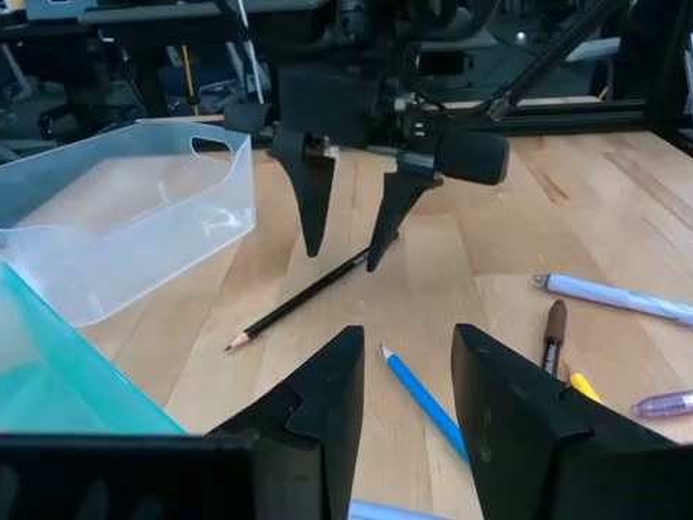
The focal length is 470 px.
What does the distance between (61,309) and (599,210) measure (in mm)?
433

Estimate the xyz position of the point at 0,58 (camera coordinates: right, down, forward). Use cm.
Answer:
(-208.0, -121.3, 290.5)

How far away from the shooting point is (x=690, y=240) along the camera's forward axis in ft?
1.170

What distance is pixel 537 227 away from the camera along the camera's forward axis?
0.393 meters

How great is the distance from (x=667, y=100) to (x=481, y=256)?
1.287 ft

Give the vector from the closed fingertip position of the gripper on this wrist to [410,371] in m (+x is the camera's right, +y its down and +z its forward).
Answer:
(0.021, 0.042, 0.151)

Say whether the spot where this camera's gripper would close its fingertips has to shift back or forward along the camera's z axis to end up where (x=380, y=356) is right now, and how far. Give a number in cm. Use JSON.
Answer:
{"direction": "forward", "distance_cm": 17.0}

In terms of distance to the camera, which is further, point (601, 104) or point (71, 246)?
point (601, 104)

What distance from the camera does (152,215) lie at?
33.3 cm

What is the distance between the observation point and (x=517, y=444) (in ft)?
0.224

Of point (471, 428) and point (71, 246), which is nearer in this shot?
point (471, 428)

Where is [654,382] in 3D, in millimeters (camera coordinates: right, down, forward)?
(167, 66, 242)

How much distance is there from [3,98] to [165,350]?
3.501 m

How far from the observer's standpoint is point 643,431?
5.9 centimetres

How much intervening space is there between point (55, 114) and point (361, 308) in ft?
12.859

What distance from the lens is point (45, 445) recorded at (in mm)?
35

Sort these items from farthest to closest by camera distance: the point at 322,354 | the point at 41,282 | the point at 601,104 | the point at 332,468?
the point at 601,104 → the point at 41,282 → the point at 322,354 → the point at 332,468

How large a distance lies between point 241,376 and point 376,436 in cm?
9.0

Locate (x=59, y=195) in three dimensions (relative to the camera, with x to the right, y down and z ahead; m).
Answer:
(-0.251, -0.056, 0.420)

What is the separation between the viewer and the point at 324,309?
322mm

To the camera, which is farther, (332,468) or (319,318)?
(319,318)

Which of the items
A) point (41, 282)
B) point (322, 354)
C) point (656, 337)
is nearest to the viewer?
point (322, 354)

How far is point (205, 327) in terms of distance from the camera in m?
0.315

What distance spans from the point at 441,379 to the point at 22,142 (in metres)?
4.016

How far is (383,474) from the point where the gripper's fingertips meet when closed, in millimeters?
130

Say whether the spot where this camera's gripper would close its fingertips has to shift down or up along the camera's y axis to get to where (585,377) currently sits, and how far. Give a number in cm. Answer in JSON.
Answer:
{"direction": "down", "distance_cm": 4.5}

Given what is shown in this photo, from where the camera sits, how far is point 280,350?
291 millimetres
